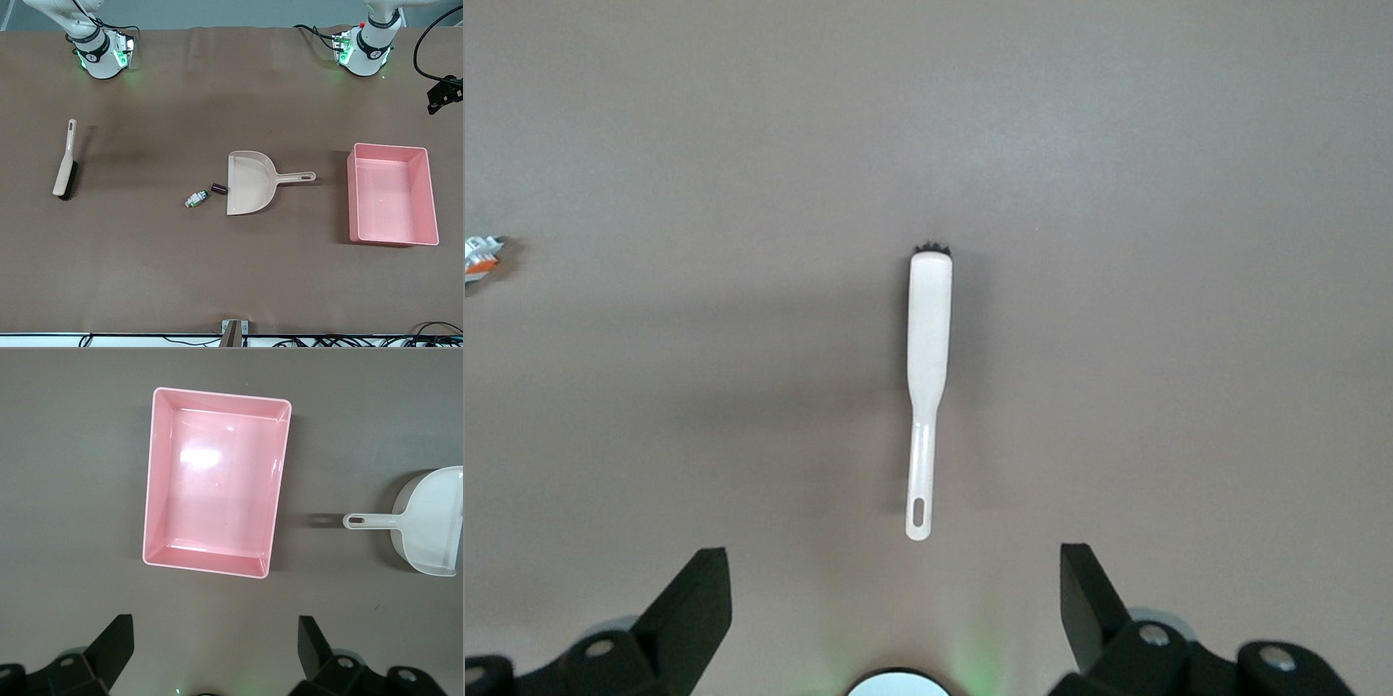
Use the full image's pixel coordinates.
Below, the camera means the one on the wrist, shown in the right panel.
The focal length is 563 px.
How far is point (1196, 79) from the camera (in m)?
0.511
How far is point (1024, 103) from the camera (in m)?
0.520
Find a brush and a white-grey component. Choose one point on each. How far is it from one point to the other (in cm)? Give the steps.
Brush: pixel (924, 370), depth ≈ 54.3 cm
White-grey component: pixel (481, 257), depth ≈ 54.7 cm
Offset across the image ≈ 45.0 cm
Depth offset = 54.7 - 54.3 = 0.4 cm
Total distance = √(offset across the image² + depth offset²) = √(45.0² + 0.4²) = 45.0 cm
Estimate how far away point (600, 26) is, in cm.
51.1
